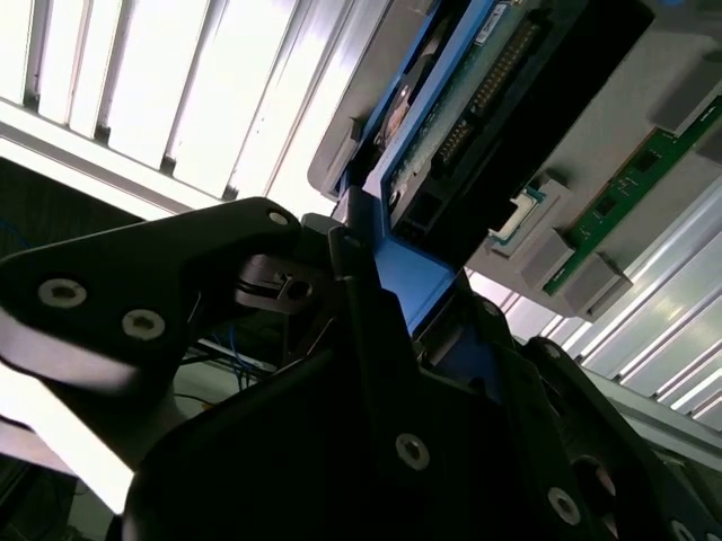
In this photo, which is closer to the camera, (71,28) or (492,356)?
(492,356)

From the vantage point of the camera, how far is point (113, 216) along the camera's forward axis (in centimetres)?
120.1

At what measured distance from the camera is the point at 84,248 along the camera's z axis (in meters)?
0.075

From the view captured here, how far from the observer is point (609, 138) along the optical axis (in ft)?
0.799

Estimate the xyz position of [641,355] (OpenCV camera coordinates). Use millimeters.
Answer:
(210, 65, 329)

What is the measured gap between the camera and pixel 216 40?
0.231m

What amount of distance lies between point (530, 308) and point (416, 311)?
8.18 inches

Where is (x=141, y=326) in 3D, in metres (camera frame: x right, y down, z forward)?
(-0.033, 0.009, 0.067)

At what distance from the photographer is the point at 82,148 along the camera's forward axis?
263mm

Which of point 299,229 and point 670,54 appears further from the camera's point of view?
point 670,54

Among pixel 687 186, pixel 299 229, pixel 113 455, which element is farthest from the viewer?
pixel 687 186

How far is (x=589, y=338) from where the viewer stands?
1.058 ft

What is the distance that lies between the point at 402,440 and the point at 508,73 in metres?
0.081

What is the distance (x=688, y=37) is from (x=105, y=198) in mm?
336

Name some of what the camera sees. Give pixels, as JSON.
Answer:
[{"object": "disk", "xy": [451, 112]}]

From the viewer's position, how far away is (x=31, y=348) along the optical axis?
62 millimetres

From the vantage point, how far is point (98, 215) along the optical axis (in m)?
1.203

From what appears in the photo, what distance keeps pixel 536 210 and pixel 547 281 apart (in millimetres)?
45
